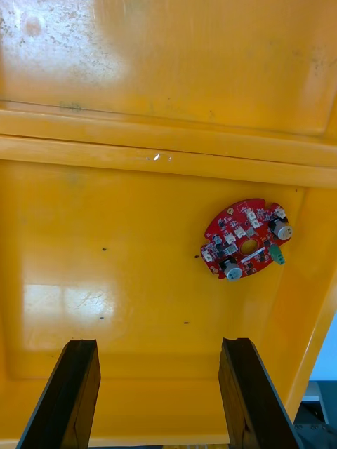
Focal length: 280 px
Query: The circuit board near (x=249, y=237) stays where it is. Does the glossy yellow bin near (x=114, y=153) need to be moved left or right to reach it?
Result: right
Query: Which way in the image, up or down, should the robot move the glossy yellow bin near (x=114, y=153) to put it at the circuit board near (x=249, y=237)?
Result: down
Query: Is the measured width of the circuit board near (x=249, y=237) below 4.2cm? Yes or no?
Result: no
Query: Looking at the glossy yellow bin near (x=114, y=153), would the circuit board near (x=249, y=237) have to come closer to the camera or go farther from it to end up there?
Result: closer
